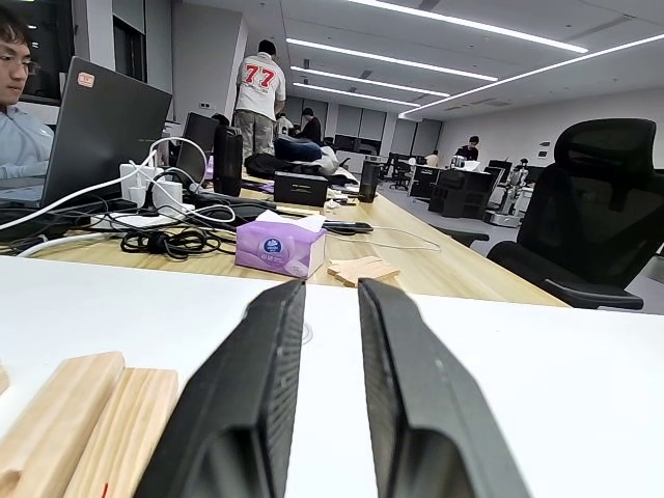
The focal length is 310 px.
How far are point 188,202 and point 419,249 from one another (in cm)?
55.6

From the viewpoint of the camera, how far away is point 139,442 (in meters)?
0.17

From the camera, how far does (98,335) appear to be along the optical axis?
0.902 ft

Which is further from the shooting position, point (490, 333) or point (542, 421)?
point (490, 333)

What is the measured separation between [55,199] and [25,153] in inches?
25.58

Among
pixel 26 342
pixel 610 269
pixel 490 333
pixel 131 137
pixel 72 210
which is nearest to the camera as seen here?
pixel 26 342

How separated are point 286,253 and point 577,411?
369 millimetres

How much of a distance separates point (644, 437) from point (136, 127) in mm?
897

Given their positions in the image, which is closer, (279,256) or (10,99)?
(279,256)

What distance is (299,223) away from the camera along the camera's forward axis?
500mm

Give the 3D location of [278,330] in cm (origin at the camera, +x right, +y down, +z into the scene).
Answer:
(-1.2, 1.4, 6.9)

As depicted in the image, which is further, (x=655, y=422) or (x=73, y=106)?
(x=73, y=106)

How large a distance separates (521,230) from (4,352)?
4.556 ft

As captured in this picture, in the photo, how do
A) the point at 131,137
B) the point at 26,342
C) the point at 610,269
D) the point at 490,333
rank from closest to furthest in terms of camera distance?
the point at 26,342 < the point at 490,333 < the point at 131,137 < the point at 610,269

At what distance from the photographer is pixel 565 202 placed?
1041mm

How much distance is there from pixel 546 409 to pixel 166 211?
2.083ft

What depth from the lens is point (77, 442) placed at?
0.541 ft

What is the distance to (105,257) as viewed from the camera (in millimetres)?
443

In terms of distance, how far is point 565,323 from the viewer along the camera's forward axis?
43.9cm

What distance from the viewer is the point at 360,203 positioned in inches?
48.91

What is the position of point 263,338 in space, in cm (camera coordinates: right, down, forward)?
(-1.5, 1.5, 6.7)

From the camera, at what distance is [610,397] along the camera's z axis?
0.30m

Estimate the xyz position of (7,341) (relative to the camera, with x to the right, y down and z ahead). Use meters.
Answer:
(-0.261, 0.060, 0.249)
